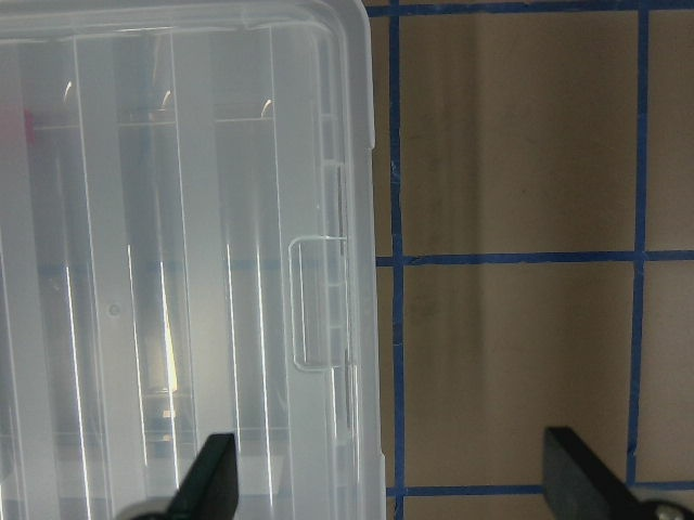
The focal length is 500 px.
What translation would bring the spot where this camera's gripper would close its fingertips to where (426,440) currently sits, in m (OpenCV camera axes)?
(0.067, 0.125, 0.351)

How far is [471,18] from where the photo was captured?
18.52 inches

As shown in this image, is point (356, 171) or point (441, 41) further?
point (441, 41)

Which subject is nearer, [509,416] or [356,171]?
[356,171]

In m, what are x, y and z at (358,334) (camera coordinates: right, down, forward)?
(0.006, 0.048, 0.327)

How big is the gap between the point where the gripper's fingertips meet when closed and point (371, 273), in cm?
16.8

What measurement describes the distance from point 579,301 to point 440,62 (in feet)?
0.88

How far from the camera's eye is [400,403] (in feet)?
1.67

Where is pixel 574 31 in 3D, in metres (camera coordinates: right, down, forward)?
(0.210, -0.214, 0.470)

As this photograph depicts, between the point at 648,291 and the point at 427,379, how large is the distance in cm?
23.3

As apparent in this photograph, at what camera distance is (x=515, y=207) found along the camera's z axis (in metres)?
0.49

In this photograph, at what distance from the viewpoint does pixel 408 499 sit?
0.52 meters

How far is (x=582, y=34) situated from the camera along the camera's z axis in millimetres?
471

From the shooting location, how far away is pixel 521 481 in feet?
1.69

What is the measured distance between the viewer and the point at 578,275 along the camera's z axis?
493 mm

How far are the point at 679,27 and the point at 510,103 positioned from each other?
0.17 metres

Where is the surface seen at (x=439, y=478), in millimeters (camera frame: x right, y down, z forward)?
(92, 223, 515)

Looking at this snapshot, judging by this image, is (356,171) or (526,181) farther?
(526,181)

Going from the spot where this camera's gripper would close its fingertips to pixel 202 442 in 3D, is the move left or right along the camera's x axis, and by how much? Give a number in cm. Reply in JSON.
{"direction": "left", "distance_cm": 14.4}

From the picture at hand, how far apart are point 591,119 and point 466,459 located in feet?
1.17

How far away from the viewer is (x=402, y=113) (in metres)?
0.48

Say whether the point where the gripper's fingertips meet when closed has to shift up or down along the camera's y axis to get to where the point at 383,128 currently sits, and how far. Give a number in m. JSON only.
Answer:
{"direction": "up", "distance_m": 0.184}

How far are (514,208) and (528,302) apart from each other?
0.09 metres

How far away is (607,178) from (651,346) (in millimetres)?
172

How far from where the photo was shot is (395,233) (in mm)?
491
